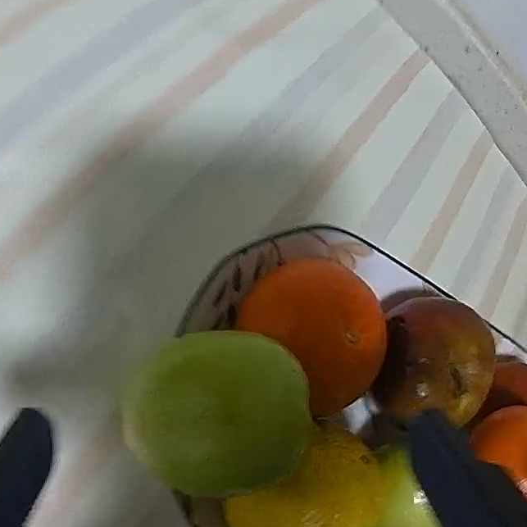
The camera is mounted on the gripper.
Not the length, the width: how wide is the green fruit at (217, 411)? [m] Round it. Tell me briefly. The green fruit at (217, 411) measures 0.06 metres across.
